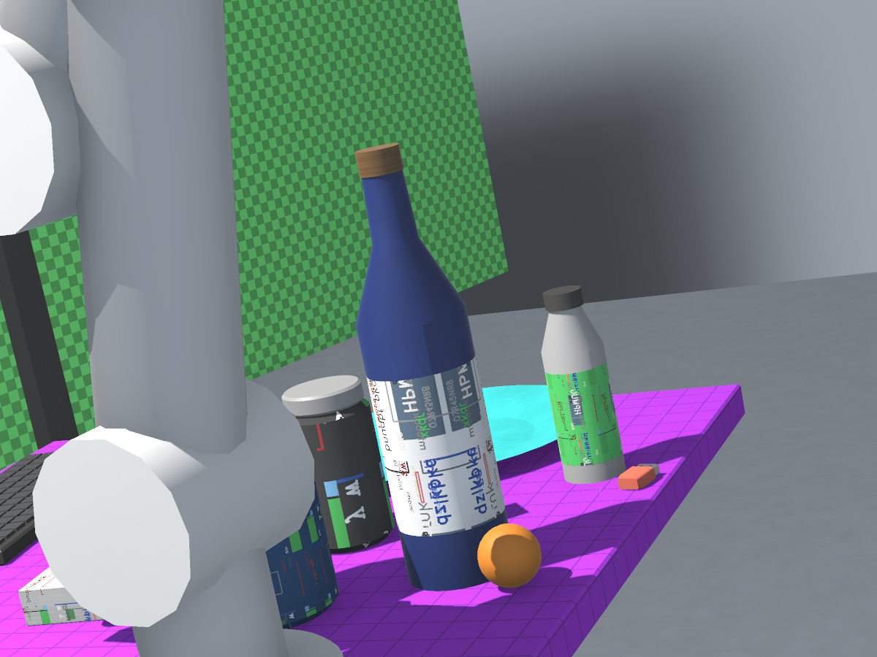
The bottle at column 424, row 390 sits 1.13 m from the camera.
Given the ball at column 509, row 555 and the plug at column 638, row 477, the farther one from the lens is the plug.
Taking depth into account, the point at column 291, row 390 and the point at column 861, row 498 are 2.58 m apart.
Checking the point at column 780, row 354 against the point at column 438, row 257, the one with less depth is the point at column 780, row 354.
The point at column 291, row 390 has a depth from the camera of 1.29 m.
